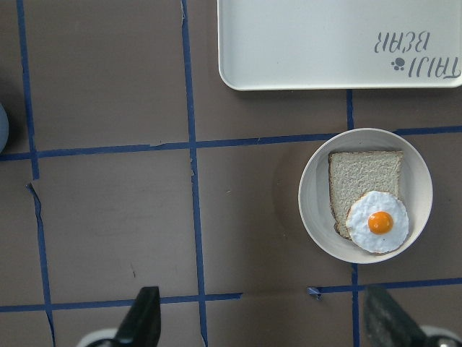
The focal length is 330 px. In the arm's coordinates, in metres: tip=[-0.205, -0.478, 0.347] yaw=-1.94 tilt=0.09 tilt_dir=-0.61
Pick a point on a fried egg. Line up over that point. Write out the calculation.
Fried egg: at (377, 220)
Where the gripper would land: (238, 206)
Error right in the picture ≈ 0.201 m
Error up in the picture ≈ -0.022 m
Picture right, in the arm's axes = (cos(yaw), sin(yaw)) = (cos(-1.94), sin(-1.94)) = (-0.361, -0.933)
Picture up, in the arm's axes = (-sin(yaw), cos(yaw)) = (0.933, -0.361)
Move = error right * picture right + error up * picture up = 0.201 * (-0.361, -0.933) + (-0.022) * (0.933, -0.361) = (-0.093, -0.180) m
Target = tip + move = (-0.205, -0.478) + (-0.093, -0.180) = (-0.298, -0.658) m
Length of the move = sqrt((-0.093)^2 + (-0.180)^2) = 0.203 m
Lined up before moving (within 0.02 m)? 0.203 >= 0.02, so no
